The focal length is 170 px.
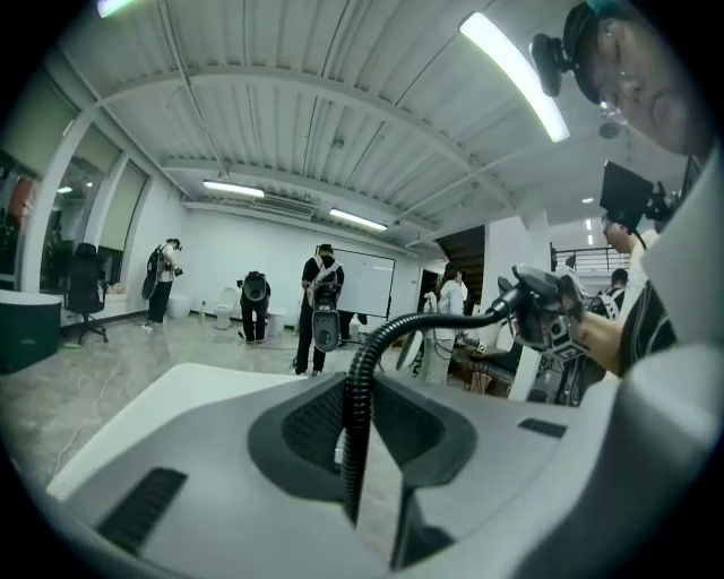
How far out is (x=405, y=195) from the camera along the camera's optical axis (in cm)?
249.8

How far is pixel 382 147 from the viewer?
1.609 m

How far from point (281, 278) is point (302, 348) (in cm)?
239.2

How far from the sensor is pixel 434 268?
4516mm

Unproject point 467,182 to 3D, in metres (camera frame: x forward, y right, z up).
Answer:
(1.838, 1.470, 1.451)

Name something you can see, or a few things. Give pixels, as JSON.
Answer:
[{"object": "dark ribbed hose", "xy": [356, 435]}]

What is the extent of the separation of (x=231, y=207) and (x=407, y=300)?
4.855 meters

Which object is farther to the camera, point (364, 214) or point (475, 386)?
point (364, 214)

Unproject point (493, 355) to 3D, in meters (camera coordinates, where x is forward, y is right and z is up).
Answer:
(1.216, 1.191, -0.578)

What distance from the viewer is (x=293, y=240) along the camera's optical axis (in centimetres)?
363.9

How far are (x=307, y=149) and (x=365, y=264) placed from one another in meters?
1.702

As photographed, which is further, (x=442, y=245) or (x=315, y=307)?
(x=442, y=245)

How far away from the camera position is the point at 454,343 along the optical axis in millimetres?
1403

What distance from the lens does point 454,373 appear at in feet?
7.535

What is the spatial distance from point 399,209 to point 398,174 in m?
0.940

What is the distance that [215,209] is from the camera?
2.769m

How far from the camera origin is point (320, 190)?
2.430 m

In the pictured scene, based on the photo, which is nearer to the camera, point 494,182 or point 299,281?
point 494,182
